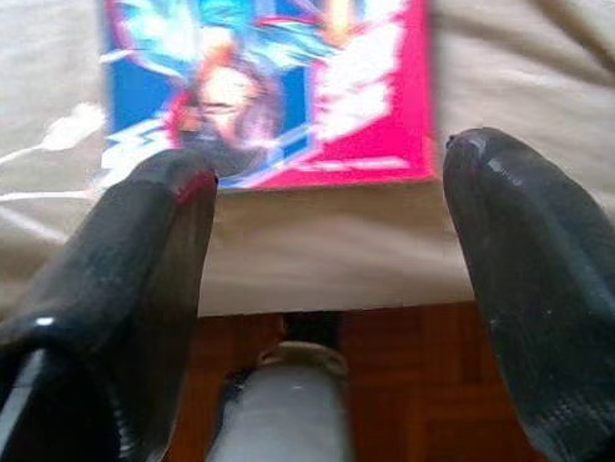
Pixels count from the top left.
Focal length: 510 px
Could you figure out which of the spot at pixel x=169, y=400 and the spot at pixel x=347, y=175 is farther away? the spot at pixel x=347, y=175
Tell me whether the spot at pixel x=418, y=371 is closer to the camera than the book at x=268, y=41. no
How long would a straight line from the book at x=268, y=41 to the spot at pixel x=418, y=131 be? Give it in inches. 3.0 inches
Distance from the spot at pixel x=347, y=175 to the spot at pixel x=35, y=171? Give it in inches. 5.9 inches
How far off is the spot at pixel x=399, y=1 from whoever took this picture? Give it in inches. 8.3 inches
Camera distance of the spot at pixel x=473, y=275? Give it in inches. 3.5 inches
